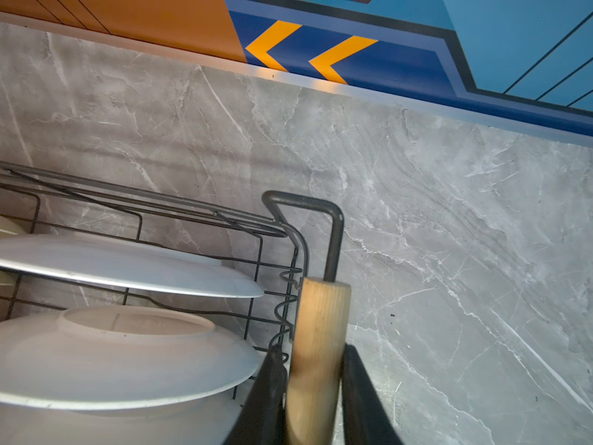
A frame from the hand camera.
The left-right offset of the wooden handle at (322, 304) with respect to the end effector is 0.3 cm right.
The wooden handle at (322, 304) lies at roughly 8.2 cm from the camera.
